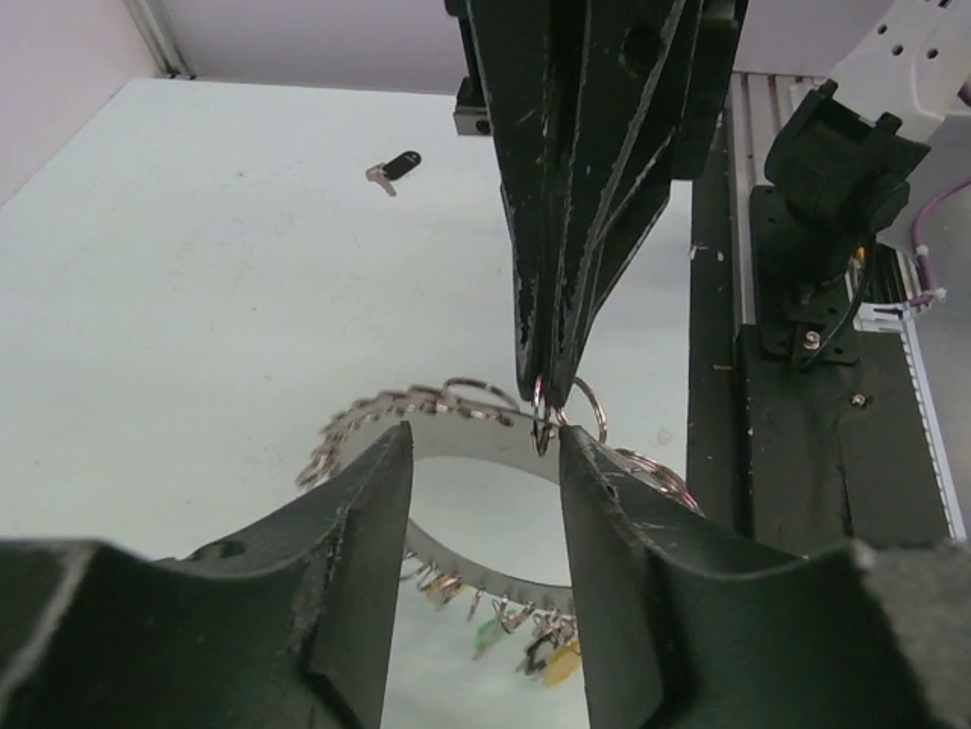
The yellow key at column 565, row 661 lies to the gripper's right.
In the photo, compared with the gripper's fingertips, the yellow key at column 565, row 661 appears lower.
